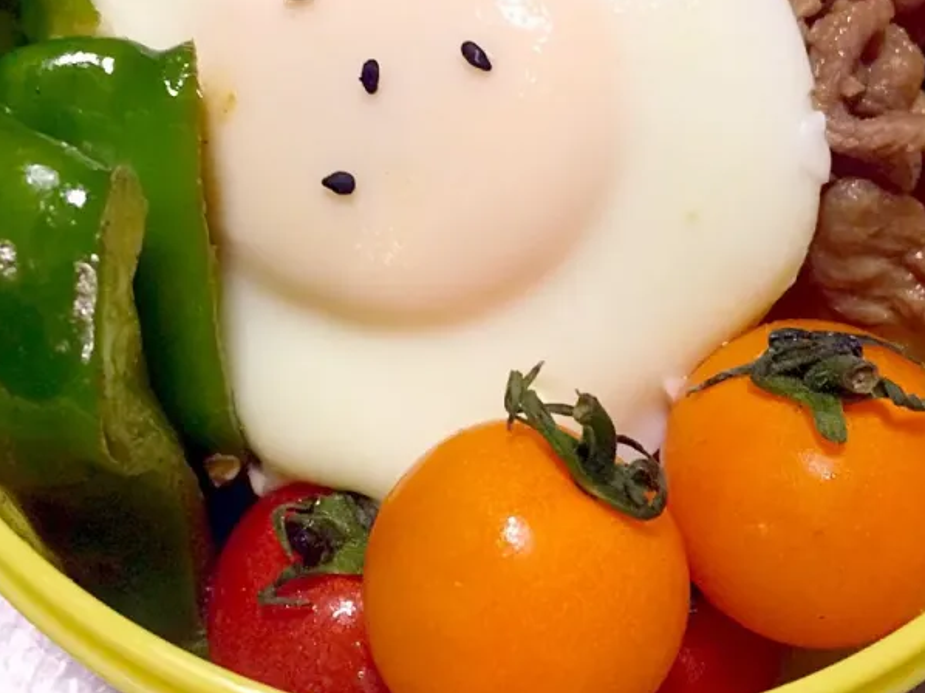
Tell me the distance from the camera to the red cherry tomato @ (x=302, y=607). Write numbers in words. one hundred eighty-five millimetres
Report the point-to-point distance between the orange cherry tomato @ (x=520, y=590) and the egg yolk @ (x=407, y=101). Write numbers in words. forty-six millimetres
distance camera the egg yolk
Write numbers in words. one hundred eighty-eight millimetres
What's the camera's distance to the fried egg? Write numbers in words. one hundred eighty-eight millimetres
How far are the fried egg @ (x=449, y=71) and the sliced green pepper @ (x=50, y=355) from each other? Write numbers in words. forty-five millimetres
If I'm looking through this camera, how far away is the sliced green pepper @ (x=50, y=355)? Write numbers in words. one hundred sixty-eight millimetres
What is the depth value of the orange cherry tomato @ (x=520, y=590)? Write numbers in words. one hundred sixty-eight millimetres
